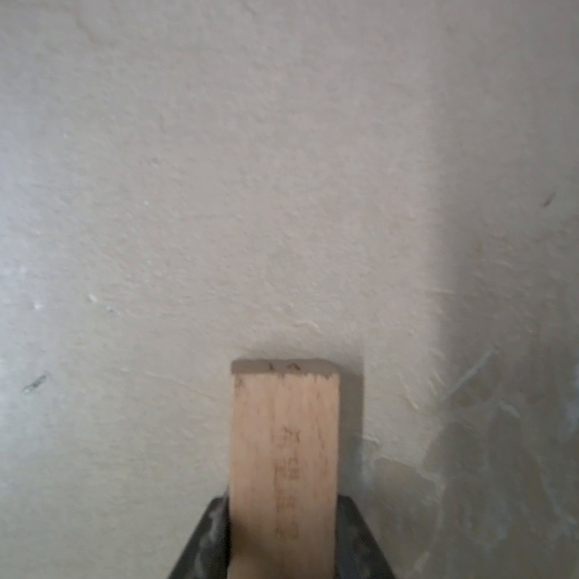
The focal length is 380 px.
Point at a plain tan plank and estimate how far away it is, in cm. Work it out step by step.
Location: (285, 409)
Endpoints: (229, 504), (335, 506)
Apparent size = √((335 - 229)² + (506 - 504)²) = 106 px
Physical size ≈ 2.3 cm
Depth = focal length × physical size / apparent size = 380 × 2.3 / 106 = 8.2 cm
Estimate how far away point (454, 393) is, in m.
0.105
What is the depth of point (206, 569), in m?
0.070
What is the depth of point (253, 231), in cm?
9.5
